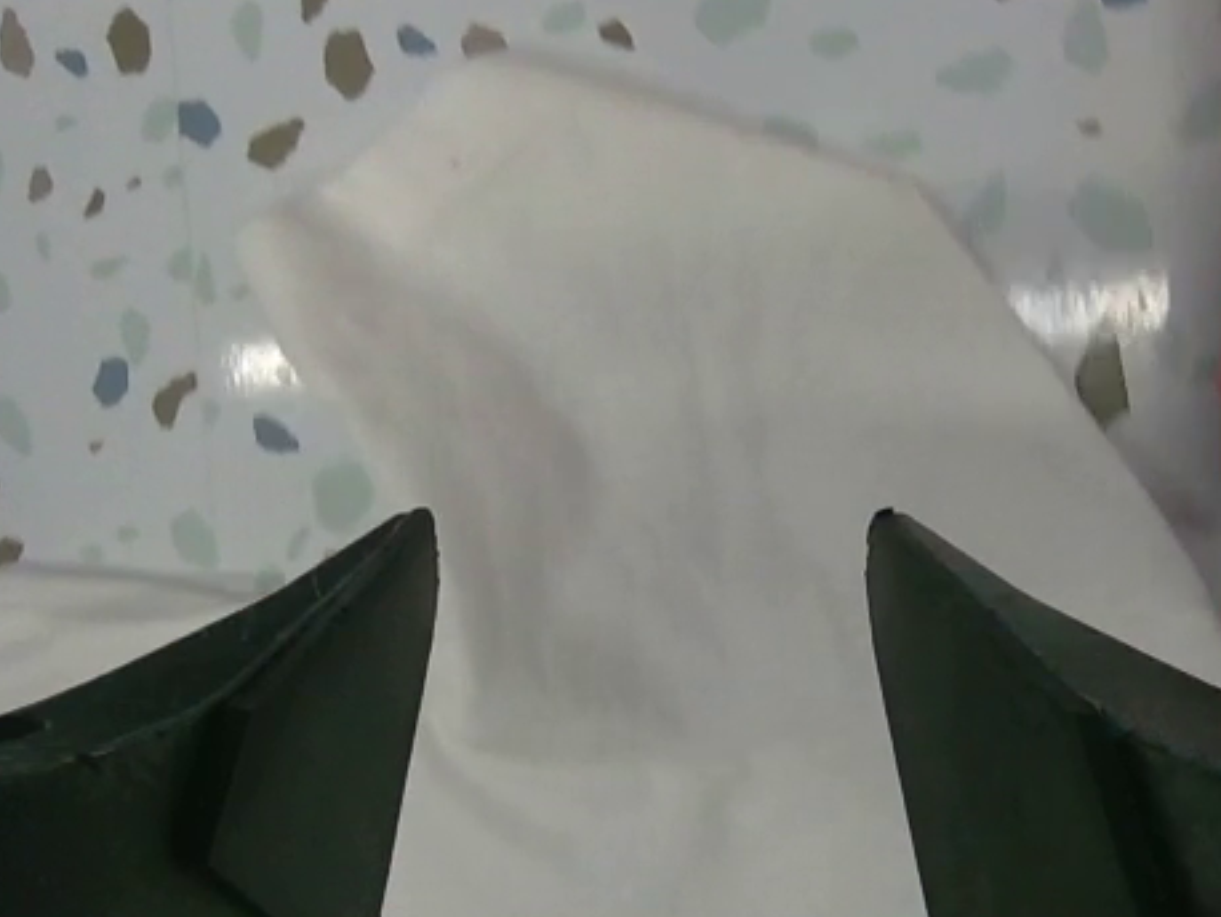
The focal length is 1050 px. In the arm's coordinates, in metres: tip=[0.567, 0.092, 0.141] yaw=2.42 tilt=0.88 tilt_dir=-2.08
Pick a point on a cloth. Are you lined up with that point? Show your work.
Cloth: pixel (651, 342)
Going straight down, the gripper lands at: (770, 473)
Error right in the picture ~ -0.030 m
Error up in the picture ~ 0.033 m
Picture right, in the arm's axes = (cos(yaw), sin(yaw)) = (cos(2.42), sin(2.42)) = (-0.751, 0.661)
Picture up, in the arm's axes = (-sin(yaw), cos(yaw)) = (-0.661, -0.751)
Move = error right * picture right + error up * picture up = -0.030 * (-0.751, 0.661) + 0.033 * (-0.661, -0.751) = (0.001, -0.045) m
Target = tip + move = (0.567, 0.092) + (0.001, -0.045) = (0.568, 0.047) m
Length of the move = sqrt(0.001**2 + (-0.045)**2) = 0.045 m
Lined up (within 0.02 m)? 0.045 >= 0.02, so no
